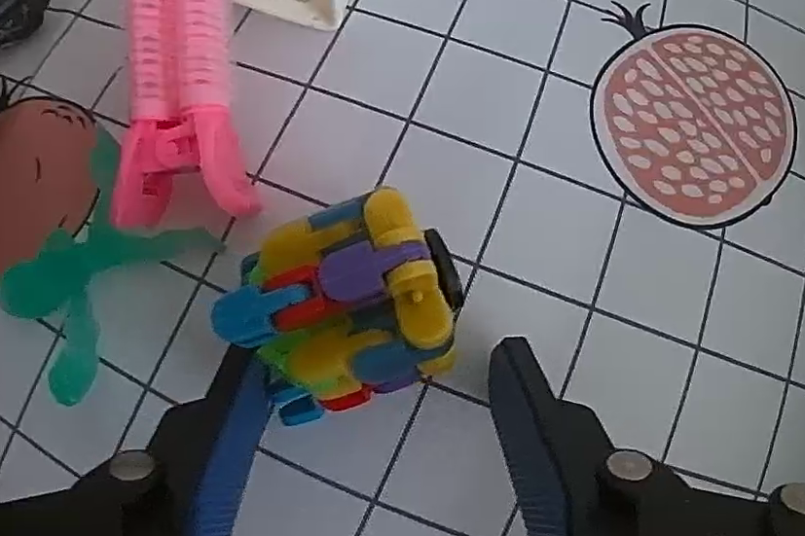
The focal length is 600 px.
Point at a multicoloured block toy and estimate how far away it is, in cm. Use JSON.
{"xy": [348, 298], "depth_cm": 9.6}
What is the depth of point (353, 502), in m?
0.118
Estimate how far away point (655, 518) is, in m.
0.062
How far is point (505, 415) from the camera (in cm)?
10.3
